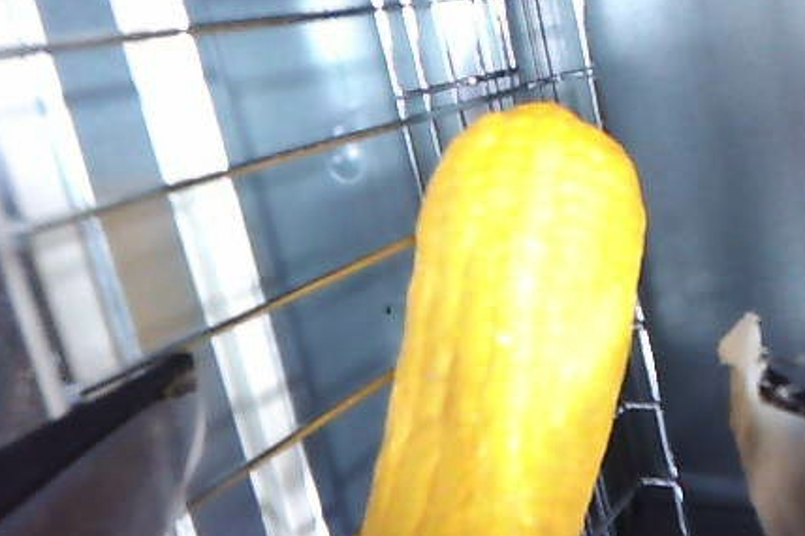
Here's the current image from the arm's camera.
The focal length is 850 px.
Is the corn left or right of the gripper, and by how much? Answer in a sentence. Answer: To line the gripper up with the corn, it needs to move 0.8 cm to the right.
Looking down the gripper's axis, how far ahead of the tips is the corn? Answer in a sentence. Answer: Along the gripper's pointing direction, the corn lies ahead of the fingertips by 0.9 cm.
